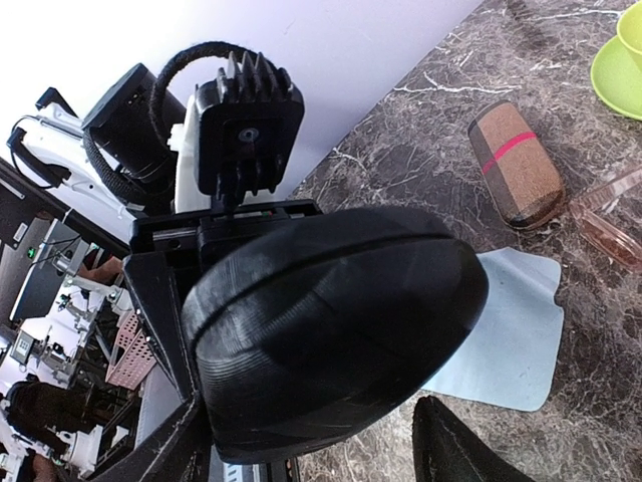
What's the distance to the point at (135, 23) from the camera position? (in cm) 49.3 centimetres.
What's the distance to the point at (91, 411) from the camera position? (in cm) Its depth is about 198.2 centimetres.
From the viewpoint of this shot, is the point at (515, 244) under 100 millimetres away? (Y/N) N.
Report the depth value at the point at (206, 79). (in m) It's 0.576 metres away.
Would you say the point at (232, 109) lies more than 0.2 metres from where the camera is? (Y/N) N.
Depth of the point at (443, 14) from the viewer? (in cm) It's about 55.8 centimetres away.
